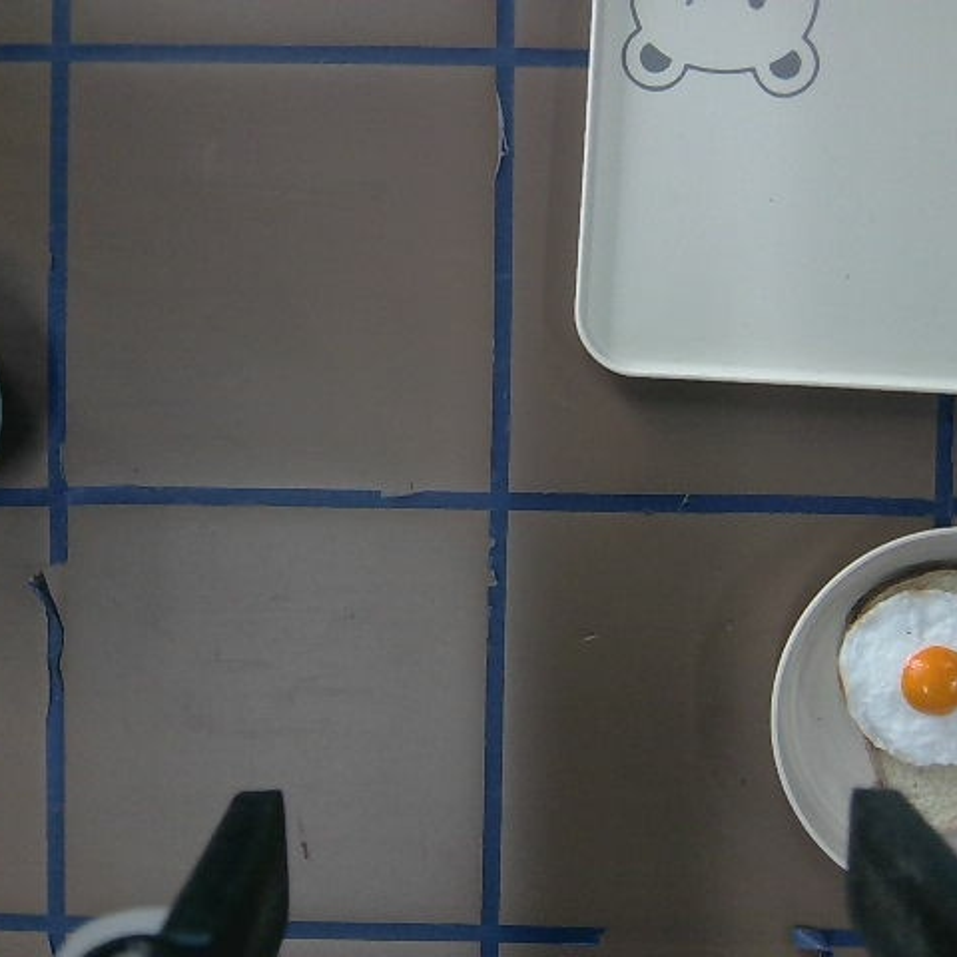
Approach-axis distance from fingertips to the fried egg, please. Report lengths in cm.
approx. 30.7 centimeters
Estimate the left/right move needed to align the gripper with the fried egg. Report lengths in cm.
right: 21.0 centimeters
